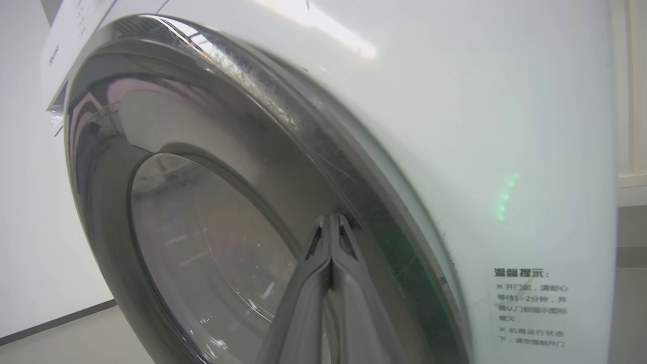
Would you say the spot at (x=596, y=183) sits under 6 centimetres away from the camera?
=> no
